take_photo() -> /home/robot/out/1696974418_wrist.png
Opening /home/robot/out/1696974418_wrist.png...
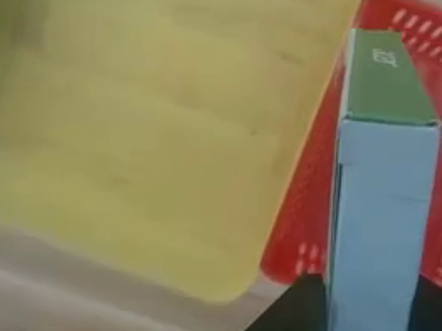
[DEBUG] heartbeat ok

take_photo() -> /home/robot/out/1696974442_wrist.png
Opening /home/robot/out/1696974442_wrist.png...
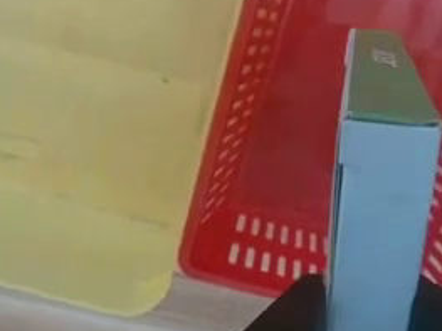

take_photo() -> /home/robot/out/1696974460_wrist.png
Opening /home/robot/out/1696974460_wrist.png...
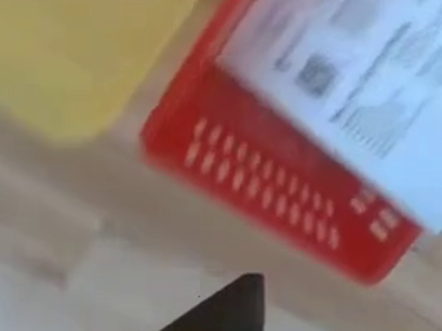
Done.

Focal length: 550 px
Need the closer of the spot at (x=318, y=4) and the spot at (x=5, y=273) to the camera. spot at (x=318, y=4)
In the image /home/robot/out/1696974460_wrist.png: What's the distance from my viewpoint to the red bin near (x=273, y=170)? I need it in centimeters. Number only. 22.5
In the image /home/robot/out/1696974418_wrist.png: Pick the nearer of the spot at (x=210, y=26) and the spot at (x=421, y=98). spot at (x=421, y=98)
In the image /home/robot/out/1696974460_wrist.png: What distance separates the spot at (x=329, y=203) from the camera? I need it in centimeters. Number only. 22.8
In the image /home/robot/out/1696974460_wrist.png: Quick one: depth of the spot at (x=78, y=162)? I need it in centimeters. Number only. 26.3
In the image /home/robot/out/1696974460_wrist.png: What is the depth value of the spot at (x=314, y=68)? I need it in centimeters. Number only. 21.9
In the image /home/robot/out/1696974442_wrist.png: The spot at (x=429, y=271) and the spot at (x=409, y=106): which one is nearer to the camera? spot at (x=409, y=106)
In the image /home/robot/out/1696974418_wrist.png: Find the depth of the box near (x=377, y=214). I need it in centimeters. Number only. 8.3
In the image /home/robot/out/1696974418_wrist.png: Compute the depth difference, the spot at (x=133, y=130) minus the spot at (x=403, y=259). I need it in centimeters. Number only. 25.3
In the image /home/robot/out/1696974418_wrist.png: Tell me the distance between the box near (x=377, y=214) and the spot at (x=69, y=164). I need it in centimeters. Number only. 28.5
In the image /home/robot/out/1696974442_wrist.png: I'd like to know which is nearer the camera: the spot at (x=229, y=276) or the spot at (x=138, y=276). spot at (x=229, y=276)
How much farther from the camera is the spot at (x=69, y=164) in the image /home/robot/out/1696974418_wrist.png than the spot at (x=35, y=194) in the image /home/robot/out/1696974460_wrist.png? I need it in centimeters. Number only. 7.7
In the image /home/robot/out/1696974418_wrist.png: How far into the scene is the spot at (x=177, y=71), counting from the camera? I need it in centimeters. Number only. 33.1
